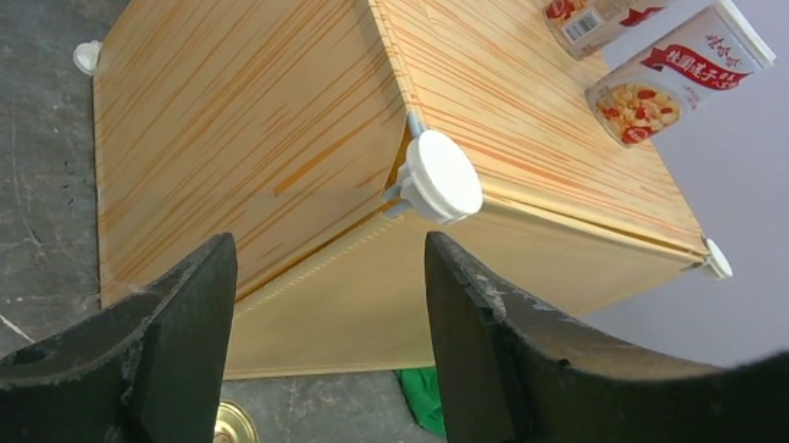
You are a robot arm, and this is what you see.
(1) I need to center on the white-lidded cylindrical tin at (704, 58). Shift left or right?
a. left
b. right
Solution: b
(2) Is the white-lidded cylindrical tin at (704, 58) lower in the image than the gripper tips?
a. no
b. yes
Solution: a
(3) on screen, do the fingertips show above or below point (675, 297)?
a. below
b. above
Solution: b
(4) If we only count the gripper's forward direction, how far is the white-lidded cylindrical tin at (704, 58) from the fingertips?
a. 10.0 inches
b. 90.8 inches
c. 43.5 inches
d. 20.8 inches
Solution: a
